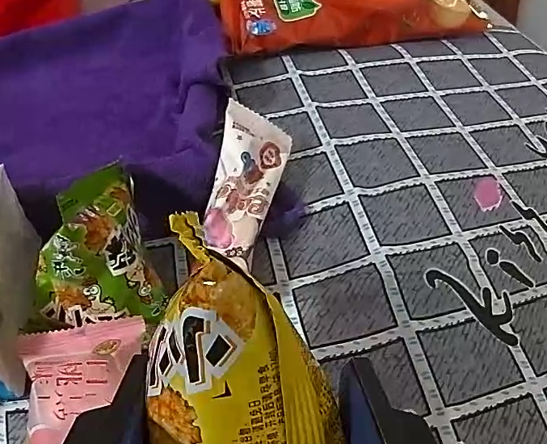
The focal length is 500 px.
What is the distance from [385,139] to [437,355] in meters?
0.129

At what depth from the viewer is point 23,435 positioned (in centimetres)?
16.6

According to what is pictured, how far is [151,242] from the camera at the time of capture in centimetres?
23.1

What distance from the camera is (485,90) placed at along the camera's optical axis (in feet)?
0.989

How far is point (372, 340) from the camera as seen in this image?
18.7 centimetres

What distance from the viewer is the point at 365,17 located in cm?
32.4

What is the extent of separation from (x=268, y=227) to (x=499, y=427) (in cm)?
13.1

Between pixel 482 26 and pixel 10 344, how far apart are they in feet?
1.221

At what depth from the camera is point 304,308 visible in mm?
199

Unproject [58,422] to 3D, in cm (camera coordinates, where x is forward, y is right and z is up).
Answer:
(15.3, -7.5, -7.0)

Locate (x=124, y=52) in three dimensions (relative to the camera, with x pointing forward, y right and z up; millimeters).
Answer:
(348, -111, 129)

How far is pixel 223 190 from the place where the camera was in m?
0.206

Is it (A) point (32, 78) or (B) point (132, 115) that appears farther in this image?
(A) point (32, 78)

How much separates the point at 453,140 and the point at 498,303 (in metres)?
0.110

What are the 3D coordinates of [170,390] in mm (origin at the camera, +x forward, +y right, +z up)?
(93, -20, -33)

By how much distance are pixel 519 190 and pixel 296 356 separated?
187 millimetres

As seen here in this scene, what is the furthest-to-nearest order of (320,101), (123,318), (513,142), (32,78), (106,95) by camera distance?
(32,78) > (106,95) > (320,101) > (513,142) > (123,318)

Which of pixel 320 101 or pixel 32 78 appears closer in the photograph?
pixel 320 101

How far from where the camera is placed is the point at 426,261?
0.684 ft

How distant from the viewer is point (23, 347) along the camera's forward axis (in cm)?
17.1

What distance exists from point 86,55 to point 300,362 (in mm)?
330

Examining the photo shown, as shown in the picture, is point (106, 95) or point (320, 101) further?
point (106, 95)

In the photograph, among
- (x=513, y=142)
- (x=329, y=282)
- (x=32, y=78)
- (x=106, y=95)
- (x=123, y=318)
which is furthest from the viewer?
(x=32, y=78)
